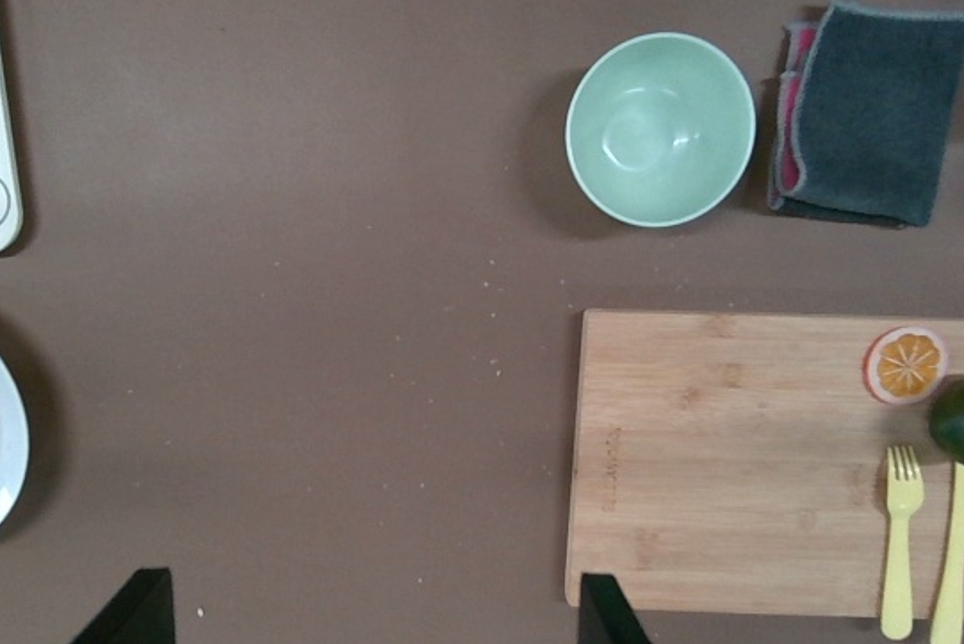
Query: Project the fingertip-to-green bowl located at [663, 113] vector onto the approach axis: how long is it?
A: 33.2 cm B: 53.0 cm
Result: A
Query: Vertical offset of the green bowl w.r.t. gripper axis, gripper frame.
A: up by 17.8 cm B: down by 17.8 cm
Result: A
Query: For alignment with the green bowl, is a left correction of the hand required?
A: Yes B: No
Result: B
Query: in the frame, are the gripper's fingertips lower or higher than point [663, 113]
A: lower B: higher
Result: A
